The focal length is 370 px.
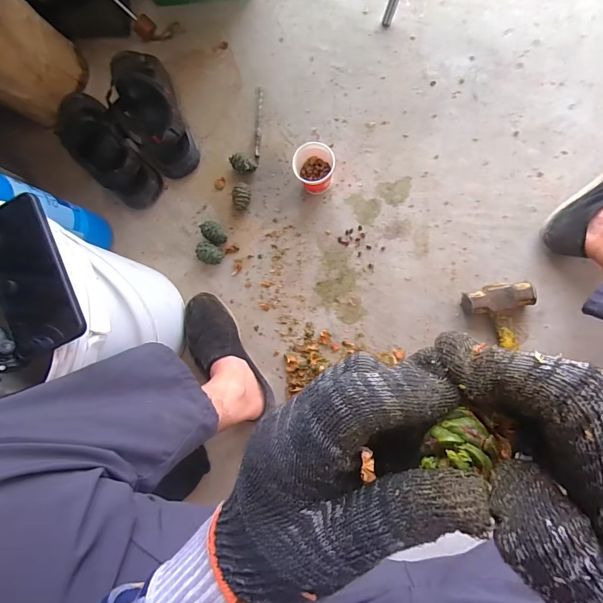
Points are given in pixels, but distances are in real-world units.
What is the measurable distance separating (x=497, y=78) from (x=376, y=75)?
22.0 cm

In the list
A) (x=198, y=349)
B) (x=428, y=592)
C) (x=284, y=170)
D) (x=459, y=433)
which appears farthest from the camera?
(x=284, y=170)

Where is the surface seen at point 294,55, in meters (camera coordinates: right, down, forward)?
(-0.014, -0.491, 0.745)

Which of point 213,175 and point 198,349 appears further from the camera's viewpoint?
point 213,175

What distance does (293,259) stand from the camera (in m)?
0.72

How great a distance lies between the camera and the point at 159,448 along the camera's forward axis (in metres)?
0.41

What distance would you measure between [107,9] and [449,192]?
0.77 m

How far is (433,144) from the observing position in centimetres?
70.0

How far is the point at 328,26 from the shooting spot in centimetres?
74.6

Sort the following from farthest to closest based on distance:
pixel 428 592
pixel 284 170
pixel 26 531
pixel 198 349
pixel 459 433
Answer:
pixel 284 170 → pixel 198 349 → pixel 428 592 → pixel 26 531 → pixel 459 433

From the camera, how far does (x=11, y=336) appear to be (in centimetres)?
38.3

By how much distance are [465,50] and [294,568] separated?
0.87m

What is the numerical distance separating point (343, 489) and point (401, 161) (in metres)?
0.67

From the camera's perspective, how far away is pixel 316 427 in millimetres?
148

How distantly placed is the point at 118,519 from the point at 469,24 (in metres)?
0.94

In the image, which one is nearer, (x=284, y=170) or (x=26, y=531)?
(x=26, y=531)

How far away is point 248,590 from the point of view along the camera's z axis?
0.570 ft

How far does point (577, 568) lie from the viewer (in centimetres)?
11.9

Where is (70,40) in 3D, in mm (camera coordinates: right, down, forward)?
(-464, -523, 749)

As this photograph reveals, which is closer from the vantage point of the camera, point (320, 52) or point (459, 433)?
point (459, 433)

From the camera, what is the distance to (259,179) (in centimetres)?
73.4

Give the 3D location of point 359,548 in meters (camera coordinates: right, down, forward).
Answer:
(0.024, 0.102, 0.154)

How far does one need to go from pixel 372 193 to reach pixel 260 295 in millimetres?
286
